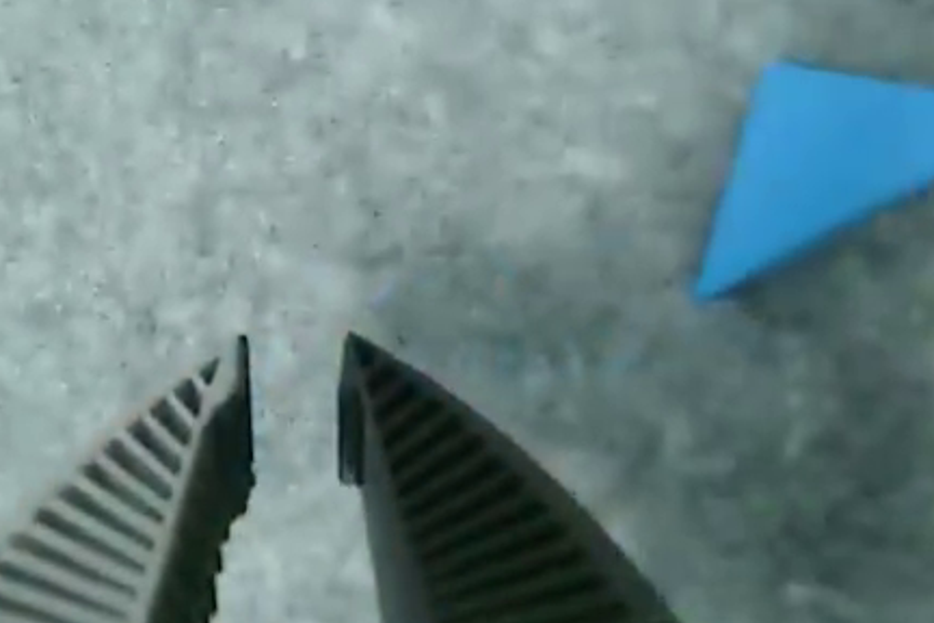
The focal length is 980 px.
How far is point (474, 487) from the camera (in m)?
0.10
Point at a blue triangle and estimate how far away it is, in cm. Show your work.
Position in the image: (835, 156)
Endpoints: (794, 63), (871, 211)
Size in the image = √((871 - 794)² + (211 - 63)²) = 167 px
Real size ≈ 2.1 cm
Depth = focal length · real size / size in the image = 980 · 2.1 / 167 = 12.3 cm
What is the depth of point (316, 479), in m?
0.14
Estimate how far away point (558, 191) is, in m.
0.14
